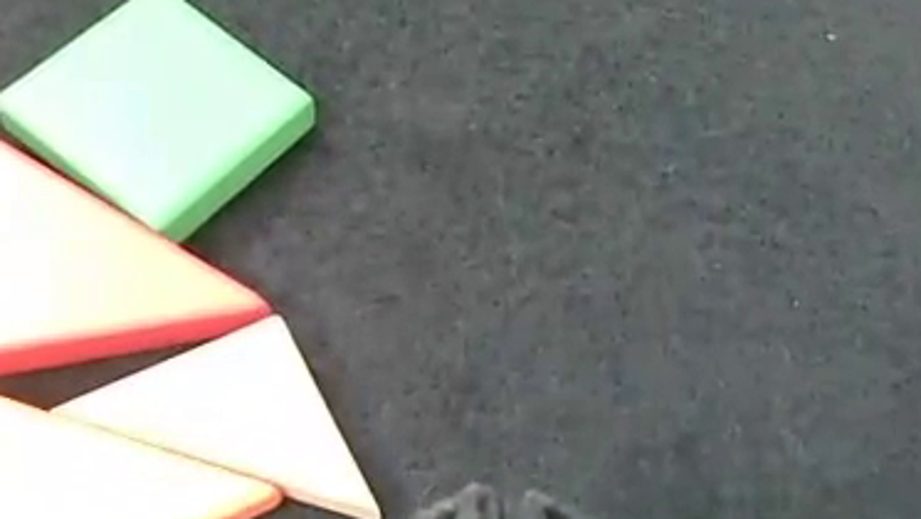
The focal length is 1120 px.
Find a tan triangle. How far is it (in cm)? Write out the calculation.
Position in the image: (235, 413)
Edge pixels: (217, 466), (270, 317)
Size in pixels = √((270 − 217)² + (466 − 317)²) = 158 px
Real size ≈ 2.3 cm
Distance from the camera = focal length × real size ÷ size in pixels = 1120 × 2.3 ÷ 158 = 16.3 cm
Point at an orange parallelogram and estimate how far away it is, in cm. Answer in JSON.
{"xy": [13, 488], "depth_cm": 15.1}
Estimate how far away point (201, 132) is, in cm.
17.5
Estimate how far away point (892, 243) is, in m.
0.191
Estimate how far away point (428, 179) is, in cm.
18.4
